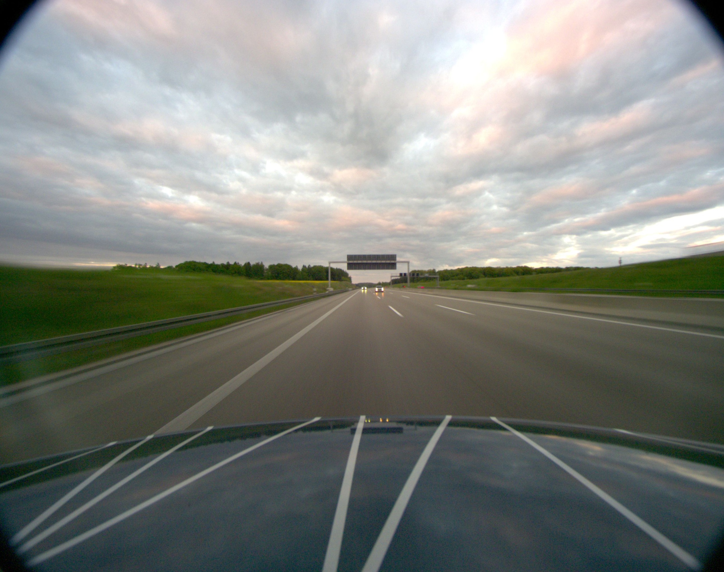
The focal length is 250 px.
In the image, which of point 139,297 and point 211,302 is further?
point 211,302

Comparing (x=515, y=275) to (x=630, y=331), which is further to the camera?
(x=515, y=275)

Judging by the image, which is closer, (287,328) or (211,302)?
(287,328)

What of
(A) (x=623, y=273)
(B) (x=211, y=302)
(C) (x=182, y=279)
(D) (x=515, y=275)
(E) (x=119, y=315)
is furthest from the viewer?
(D) (x=515, y=275)

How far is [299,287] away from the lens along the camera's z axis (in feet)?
130

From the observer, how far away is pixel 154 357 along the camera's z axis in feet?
21.5

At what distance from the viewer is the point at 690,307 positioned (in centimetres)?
799

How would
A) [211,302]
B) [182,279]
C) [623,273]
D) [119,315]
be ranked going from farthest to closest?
[623,273] > [182,279] > [211,302] > [119,315]

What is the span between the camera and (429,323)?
35.8 ft

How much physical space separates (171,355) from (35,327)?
3.68 metres

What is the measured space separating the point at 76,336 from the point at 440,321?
12.2 meters

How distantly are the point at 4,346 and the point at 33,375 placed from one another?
79.4 inches

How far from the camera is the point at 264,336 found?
8.78m

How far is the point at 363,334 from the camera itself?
342 inches

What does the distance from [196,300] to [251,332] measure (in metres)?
5.93

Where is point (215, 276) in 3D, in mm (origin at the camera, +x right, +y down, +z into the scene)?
(-11430, -972, 19588)

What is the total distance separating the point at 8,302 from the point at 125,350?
3079 millimetres

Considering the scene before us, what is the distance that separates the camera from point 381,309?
1774 centimetres

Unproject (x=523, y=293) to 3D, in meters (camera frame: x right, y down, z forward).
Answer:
(11.85, 0.37, 18.81)

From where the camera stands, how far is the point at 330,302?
26156 millimetres

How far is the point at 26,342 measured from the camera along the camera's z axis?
6.28 metres

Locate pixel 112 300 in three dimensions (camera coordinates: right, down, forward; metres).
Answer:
(-9.38, 0.42, 9.52)

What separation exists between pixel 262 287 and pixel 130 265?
10664 millimetres
